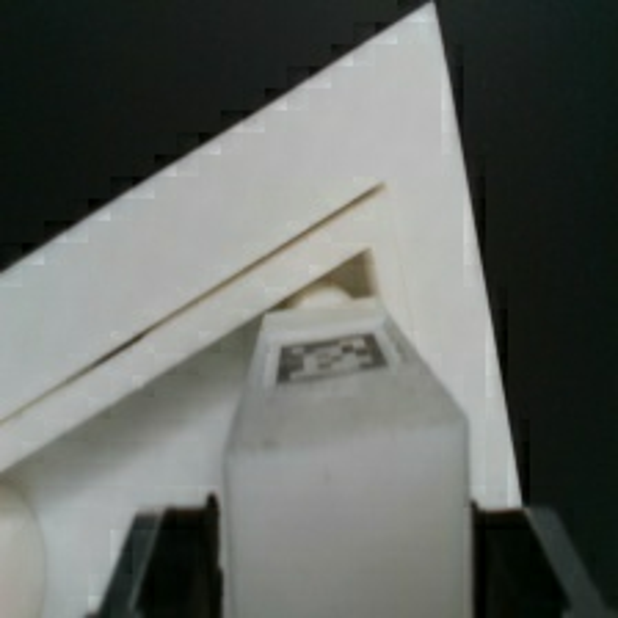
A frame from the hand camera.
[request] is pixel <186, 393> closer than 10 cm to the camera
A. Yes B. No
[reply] B
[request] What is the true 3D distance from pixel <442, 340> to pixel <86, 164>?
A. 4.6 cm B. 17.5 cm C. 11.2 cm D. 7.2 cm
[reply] C
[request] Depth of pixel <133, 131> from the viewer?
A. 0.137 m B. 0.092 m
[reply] A
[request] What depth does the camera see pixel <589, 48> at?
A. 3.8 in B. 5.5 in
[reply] B
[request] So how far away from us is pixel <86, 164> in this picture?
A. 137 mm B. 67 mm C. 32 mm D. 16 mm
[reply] A
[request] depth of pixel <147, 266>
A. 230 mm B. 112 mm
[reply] B
